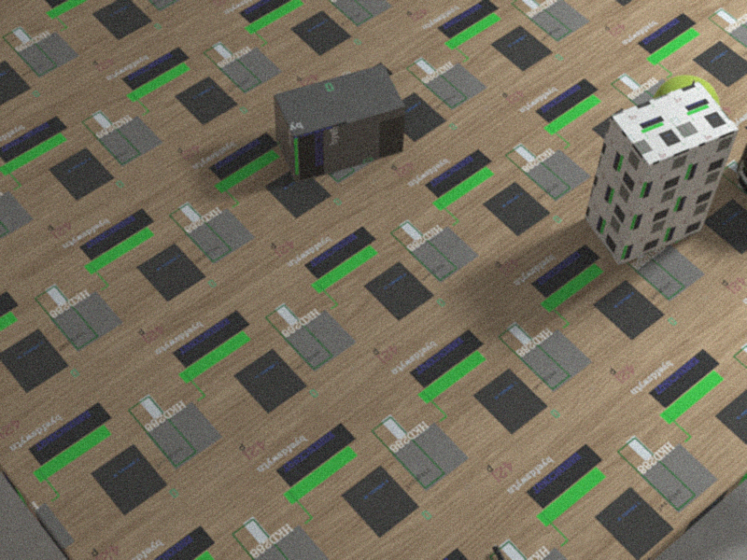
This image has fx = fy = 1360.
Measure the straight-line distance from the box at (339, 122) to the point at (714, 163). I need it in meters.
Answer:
approx. 0.37 m
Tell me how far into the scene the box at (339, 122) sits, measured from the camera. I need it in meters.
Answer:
approx. 1.36 m
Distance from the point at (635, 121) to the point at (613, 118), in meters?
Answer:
approx. 0.02 m
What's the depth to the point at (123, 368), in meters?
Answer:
approx. 1.28 m
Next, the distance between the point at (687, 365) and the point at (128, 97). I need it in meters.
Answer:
approx. 0.66 m
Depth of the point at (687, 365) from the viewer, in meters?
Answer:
approx. 1.30 m
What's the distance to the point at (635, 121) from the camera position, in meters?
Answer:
approx. 1.26 m
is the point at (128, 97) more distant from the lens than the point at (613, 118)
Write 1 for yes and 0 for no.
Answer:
1
